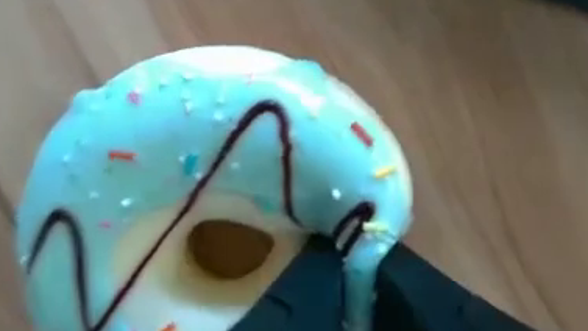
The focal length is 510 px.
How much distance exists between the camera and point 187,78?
8.5cm

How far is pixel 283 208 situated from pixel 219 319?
0.03 meters

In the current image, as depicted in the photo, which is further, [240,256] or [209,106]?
[240,256]

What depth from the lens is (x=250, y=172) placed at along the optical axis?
86 millimetres

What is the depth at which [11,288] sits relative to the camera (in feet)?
0.45

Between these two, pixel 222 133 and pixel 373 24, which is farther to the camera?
pixel 373 24

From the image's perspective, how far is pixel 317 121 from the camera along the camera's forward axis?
8.3 centimetres

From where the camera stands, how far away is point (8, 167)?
0.13 m

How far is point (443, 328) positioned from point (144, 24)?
8.9 centimetres

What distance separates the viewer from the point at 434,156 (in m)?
0.11

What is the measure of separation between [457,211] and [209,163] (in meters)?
0.06

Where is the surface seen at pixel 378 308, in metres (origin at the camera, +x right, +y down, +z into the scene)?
(0.014, 0.024, 0.086)

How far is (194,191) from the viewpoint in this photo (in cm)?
8.9

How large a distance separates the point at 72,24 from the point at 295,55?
0.05 metres

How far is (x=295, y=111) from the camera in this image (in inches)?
3.27

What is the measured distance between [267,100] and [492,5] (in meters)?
0.05

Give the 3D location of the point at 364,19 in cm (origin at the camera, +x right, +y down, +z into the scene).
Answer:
(1.5, -3.1, 10.7)

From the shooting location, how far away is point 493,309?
0.07m

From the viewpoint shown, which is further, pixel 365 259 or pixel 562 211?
pixel 562 211

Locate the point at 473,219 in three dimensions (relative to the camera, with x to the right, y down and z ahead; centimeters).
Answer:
(4.0, 1.2, 11.3)

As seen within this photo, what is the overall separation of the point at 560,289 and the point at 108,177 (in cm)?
9.9
